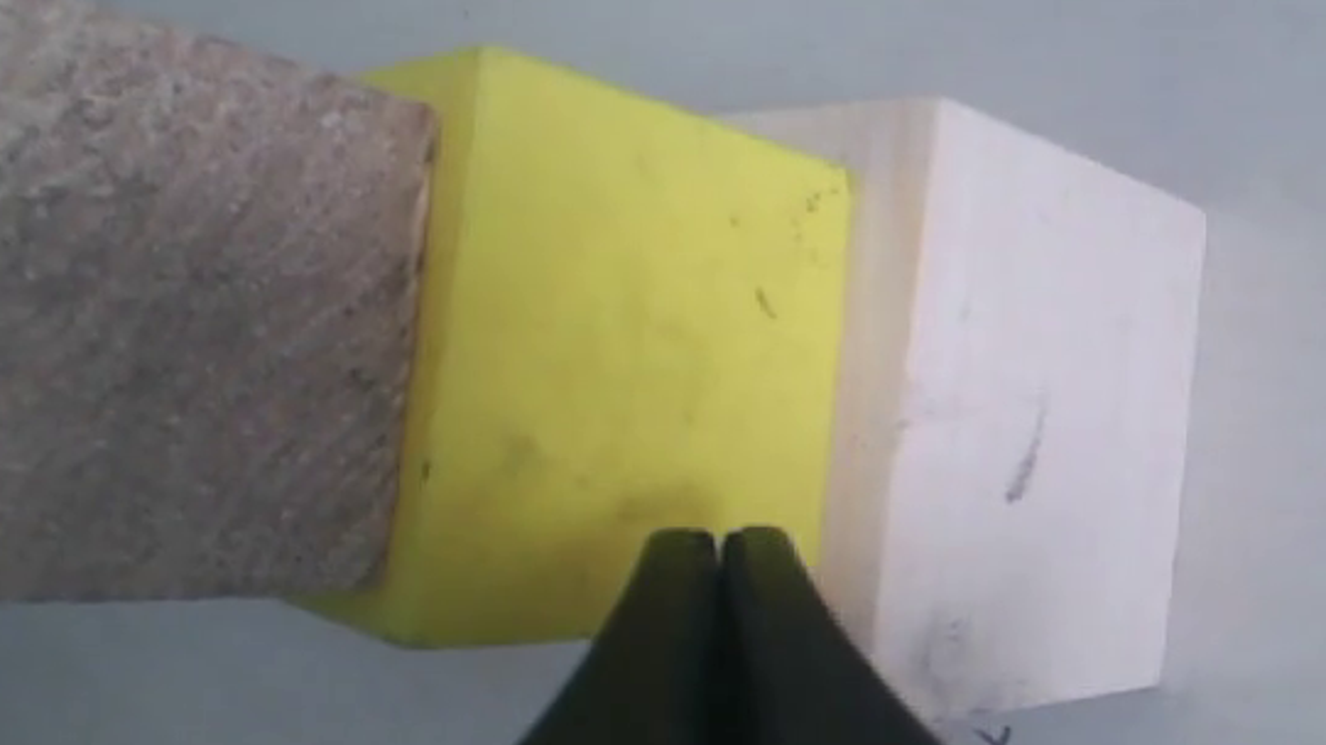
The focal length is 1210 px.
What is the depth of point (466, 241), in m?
0.118
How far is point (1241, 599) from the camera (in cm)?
19.0
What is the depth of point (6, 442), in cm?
9.4
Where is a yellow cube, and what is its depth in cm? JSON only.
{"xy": [636, 292], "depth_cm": 13.2}
